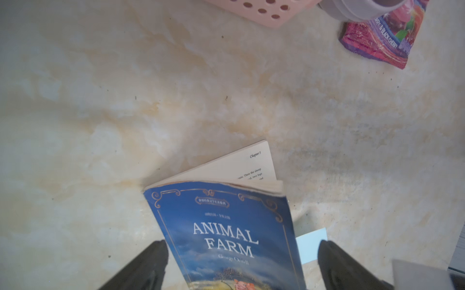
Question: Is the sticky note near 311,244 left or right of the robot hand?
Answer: right

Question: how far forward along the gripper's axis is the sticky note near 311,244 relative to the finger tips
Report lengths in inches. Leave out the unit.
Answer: 4.2

